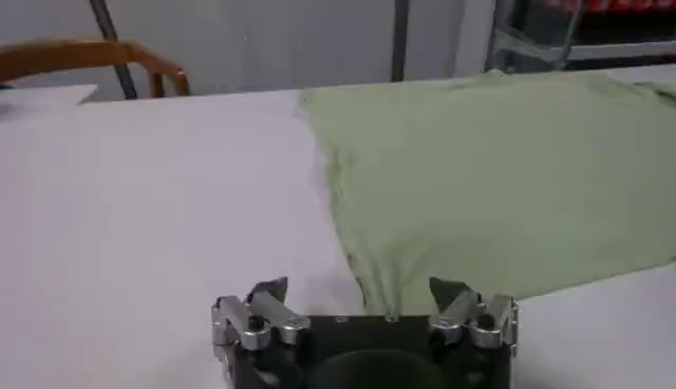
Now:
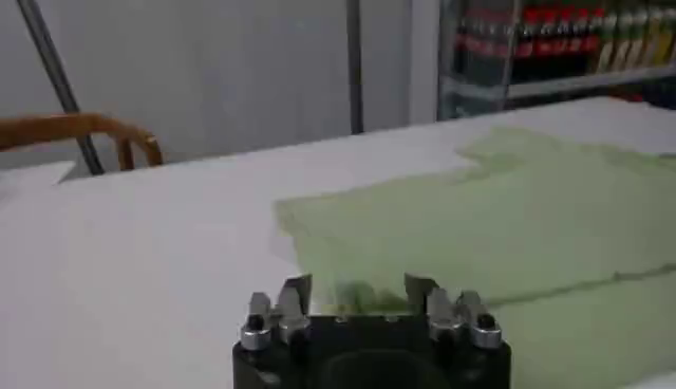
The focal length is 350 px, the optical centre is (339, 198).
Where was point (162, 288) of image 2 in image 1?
[154, 217]
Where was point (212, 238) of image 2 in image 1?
[214, 174]
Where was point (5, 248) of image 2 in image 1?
[20, 163]
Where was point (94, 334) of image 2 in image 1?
[82, 253]
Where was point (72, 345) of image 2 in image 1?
[61, 260]
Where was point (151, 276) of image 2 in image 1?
[147, 205]
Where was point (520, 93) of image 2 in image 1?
[582, 56]
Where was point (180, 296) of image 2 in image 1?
[169, 227]
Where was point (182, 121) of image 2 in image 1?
[217, 58]
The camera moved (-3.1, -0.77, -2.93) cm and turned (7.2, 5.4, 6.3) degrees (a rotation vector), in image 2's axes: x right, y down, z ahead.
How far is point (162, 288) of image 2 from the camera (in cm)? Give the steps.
Match in image 1: (154, 217)
Lens distortion: small
Corrected for the turn = (154, 217) rotated by (-7.2, -5.4, -6.3) degrees = (111, 288)
Shift in x = 111 - 162 = -51 px
Pixels from centre = 111 - 339 = -228 px
Depth = (focal length · move right - pixels from centre · move ahead) / shift = (350 · (-3.1) - (-228) · (-2.93)) / (-51) = (-1085 - 668.04) / (-51) = -1753.04 / (-51) = 34.4 cm
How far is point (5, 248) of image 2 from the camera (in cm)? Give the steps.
Match in image 1: (20, 163)
Lens distortion: small
Corrected for the turn = (20, 163) rotated by (-7.2, -5.4, -6.3) degrees = (-47, 246)
Shift in x = -47 - 5 = -52 px
Pixels from centre = -47 - 339 = -386 px
Depth = (focal length · move right - pixels from centre · move ahead) / shift = (350 · (-3.1) - (-386) · (-2.93)) / (-52) = (-1085 - 1130.98) / (-52) = -2215.98 / (-52) = 42.6 cm
